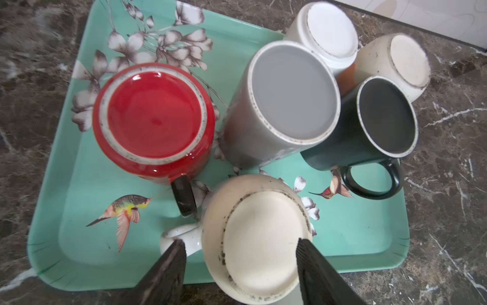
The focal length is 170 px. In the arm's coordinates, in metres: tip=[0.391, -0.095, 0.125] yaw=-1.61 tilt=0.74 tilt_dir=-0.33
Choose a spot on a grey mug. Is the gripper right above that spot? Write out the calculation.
Grey mug: pixel (292, 97)
Going straight down, the gripper lands at: (233, 244)
Offset right in the image: about 0.036 m
Offset up in the image: about 0.091 m
Image right, in the arm's axes = (cos(yaw), sin(yaw)) = (cos(-1.61), sin(-1.61)) = (-0.039, -0.999)
Image up, in the arm's axes = (-sin(yaw), cos(yaw)) = (0.999, -0.039)
Move = offset right * image right + offset up * image up = 0.036 * (-0.039, -0.999) + 0.091 * (0.999, -0.039) = (0.090, -0.040) m
Goal = tip + move = (0.391, -0.095) + (0.090, -0.040) = (0.481, -0.135) m
Length of the move = sqrt(0.090^2 + (-0.040)^2) = 0.098 m
Lined up (within 0.02 m)? 0.098 >= 0.02, so no
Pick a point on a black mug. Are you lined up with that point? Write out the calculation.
Black mug: pixel (384, 118)
Going straight down, the gripper lands at: (233, 244)
Offset right in the image: about 0.150 m
Offset up in the image: about 0.097 m
Image right, in the arm's axes = (cos(yaw), sin(yaw)) = (cos(-1.61), sin(-1.61)) = (-0.039, -0.999)
Image up, in the arm's axes = (-sin(yaw), cos(yaw)) = (0.999, -0.039)
Move = offset right * image right + offset up * image up = 0.150 * (-0.039, -0.999) + 0.097 * (0.999, -0.039) = (0.091, -0.154) m
Goal = tip + move = (0.391, -0.095) + (0.091, -0.154) = (0.482, -0.249) m
Length of the move = sqrt(0.091^2 + (-0.154)^2) = 0.179 m
Lined up (within 0.02 m)? 0.179 >= 0.02, so no
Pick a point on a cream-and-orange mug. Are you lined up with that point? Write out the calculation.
Cream-and-orange mug: pixel (406, 57)
Going straight down, the gripper lands at: (233, 244)
Offset right in the image: about 0.202 m
Offset up in the image: about 0.173 m
Image right, in the arm's axes = (cos(yaw), sin(yaw)) = (cos(-1.61), sin(-1.61)) = (-0.039, -0.999)
Image up, in the arm's axes = (-sin(yaw), cos(yaw)) = (0.999, -0.039)
Move = offset right * image right + offset up * image up = 0.202 * (-0.039, -0.999) + 0.173 * (0.999, -0.039) = (0.165, -0.209) m
Goal = tip + move = (0.391, -0.095) + (0.165, -0.209) = (0.556, -0.304) m
Length of the move = sqrt(0.165^2 + (-0.209)^2) = 0.266 m
Lined up (within 0.02 m)? 0.266 >= 0.02, so no
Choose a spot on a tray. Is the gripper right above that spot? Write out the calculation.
Tray: pixel (79, 184)
Going straight down, the gripper lands at: (233, 244)
Offset right in the image: about -0.139 m
Offset up in the image: about 0.039 m
Image right, in the arm's axes = (cos(yaw), sin(yaw)) = (cos(-1.61), sin(-1.61)) = (-0.039, -0.999)
Image up, in the arm's axes = (-sin(yaw), cos(yaw)) = (0.999, -0.039)
Move = offset right * image right + offset up * image up = -0.139 * (-0.039, -0.999) + 0.039 * (0.999, -0.039) = (0.044, 0.137) m
Goal = tip + move = (0.391, -0.095) + (0.044, 0.137) = (0.435, 0.042) m
Length of the move = sqrt(0.044^2 + 0.137^2) = 0.144 m
Lined up (within 0.02 m)? 0.144 >= 0.02, so no
